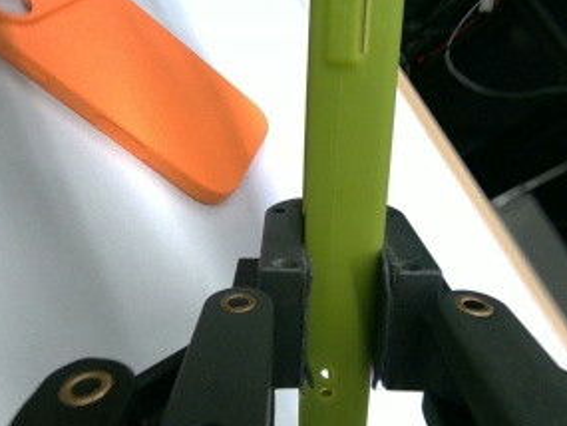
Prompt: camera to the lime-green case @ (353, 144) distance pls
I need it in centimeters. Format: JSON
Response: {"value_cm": 7.5}

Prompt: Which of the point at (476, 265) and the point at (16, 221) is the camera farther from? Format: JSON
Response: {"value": "point at (476, 265)"}

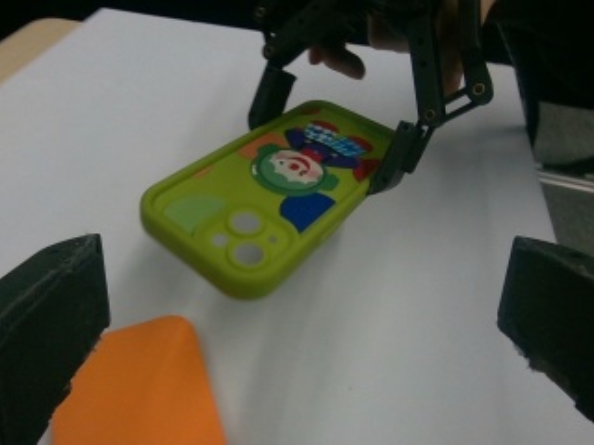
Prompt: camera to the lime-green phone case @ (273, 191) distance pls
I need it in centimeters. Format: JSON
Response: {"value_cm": 19.4}

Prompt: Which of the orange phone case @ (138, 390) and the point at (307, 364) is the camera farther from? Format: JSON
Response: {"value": "point at (307, 364)"}

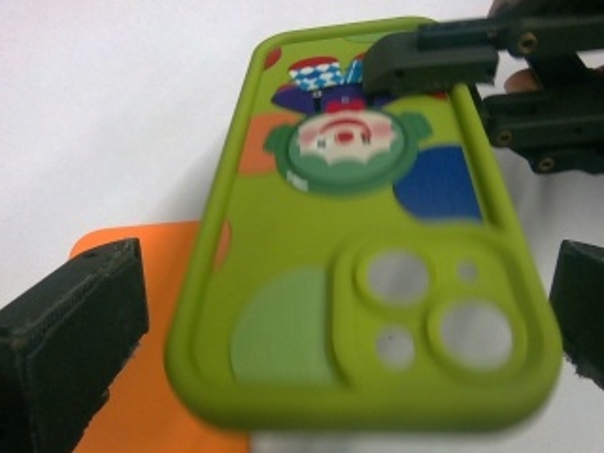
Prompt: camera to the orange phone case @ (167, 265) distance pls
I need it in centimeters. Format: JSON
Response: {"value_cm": 19.4}

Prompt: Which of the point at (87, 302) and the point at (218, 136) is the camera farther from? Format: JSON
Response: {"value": "point at (218, 136)"}

